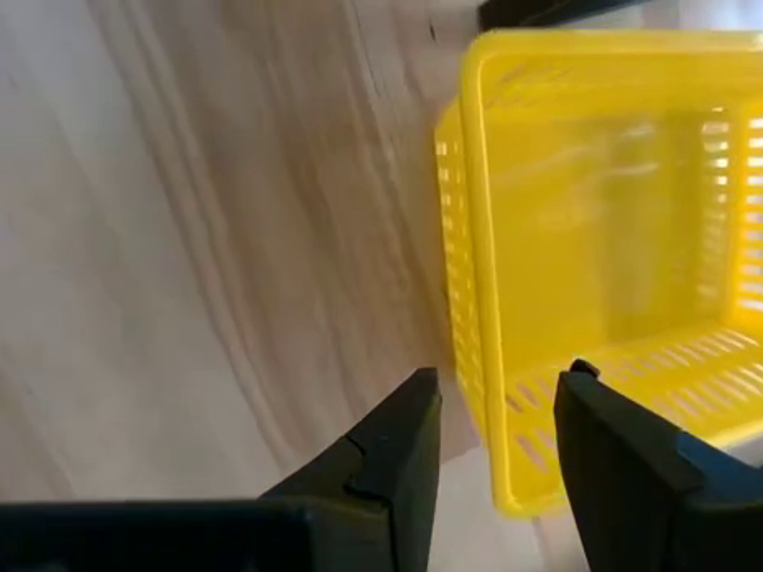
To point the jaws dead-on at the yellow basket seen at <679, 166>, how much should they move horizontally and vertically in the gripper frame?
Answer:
Right 7.6 cm, then up 3.1 cm
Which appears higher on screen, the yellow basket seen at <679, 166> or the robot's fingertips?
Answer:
The yellow basket seen at <679, 166>
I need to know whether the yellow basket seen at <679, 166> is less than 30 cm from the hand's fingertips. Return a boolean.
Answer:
True
